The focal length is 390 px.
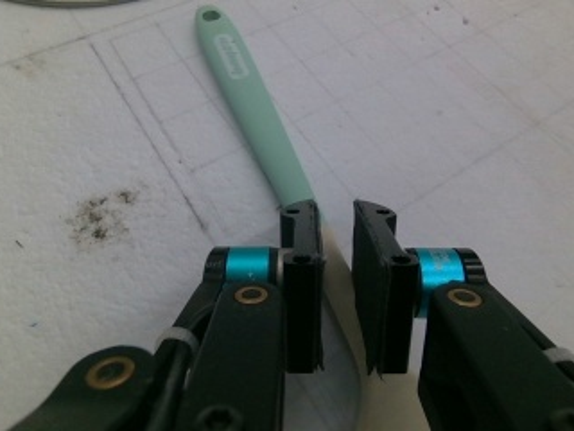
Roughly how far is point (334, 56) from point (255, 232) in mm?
83

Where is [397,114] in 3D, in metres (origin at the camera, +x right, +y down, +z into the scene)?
(0.041, -0.038, 0.144)

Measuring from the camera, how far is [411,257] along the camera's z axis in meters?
0.08

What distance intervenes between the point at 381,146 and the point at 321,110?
0.084 feet

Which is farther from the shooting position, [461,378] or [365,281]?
[365,281]

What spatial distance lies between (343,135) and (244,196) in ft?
0.14

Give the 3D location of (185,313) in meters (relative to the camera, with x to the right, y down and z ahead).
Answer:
(-0.018, 0.018, 0.071)

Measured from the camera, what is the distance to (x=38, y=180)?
0.413 feet

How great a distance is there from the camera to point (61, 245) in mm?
116

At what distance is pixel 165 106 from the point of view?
141 mm

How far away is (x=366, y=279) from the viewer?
0.09 meters

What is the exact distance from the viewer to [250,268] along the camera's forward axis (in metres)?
0.08

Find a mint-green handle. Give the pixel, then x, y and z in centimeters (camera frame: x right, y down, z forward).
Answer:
[253,108], at (-1.2, -3.8, 14.0)

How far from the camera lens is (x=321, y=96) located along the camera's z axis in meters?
0.15

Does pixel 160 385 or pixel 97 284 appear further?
pixel 97 284

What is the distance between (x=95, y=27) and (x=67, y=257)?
0.10 metres

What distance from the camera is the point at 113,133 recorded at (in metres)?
0.14

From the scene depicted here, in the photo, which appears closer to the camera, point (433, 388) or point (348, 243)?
point (433, 388)
